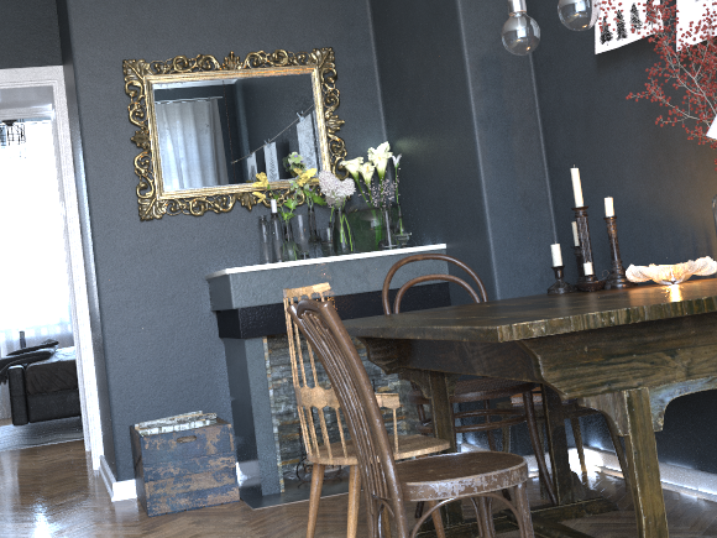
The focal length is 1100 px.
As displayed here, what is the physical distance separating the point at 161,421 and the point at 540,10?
2.38m

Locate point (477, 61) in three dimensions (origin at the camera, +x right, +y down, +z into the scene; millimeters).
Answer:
(489, -852, 4467)

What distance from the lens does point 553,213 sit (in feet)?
14.8

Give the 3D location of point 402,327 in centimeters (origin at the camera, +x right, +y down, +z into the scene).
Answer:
(10, 14, 262)

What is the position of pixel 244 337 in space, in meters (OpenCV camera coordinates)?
(-0.49, 0.29, 4.66)

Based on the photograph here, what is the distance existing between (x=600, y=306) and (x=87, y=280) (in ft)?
13.3

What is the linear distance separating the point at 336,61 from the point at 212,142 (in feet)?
2.53

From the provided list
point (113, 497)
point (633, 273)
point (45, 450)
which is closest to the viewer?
point (633, 273)

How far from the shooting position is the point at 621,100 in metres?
3.92

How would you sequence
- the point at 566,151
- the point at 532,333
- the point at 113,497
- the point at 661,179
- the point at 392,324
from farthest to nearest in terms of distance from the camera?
1. the point at 113,497
2. the point at 566,151
3. the point at 661,179
4. the point at 392,324
5. the point at 532,333

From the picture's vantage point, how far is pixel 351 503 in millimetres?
2983

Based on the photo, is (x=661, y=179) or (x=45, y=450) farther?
(x=45, y=450)

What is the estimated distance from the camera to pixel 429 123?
492cm

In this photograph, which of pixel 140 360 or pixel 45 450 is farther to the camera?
pixel 45 450

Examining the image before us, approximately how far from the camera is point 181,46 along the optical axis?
17.2ft

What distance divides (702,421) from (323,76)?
260cm

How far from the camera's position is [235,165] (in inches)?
207

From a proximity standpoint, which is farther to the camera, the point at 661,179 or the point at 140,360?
the point at 140,360

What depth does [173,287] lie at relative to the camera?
17.0ft

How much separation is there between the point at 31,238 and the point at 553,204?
7.10 m

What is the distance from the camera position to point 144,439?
452cm

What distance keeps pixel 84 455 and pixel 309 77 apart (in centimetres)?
292

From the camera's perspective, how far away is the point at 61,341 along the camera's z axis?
10490mm
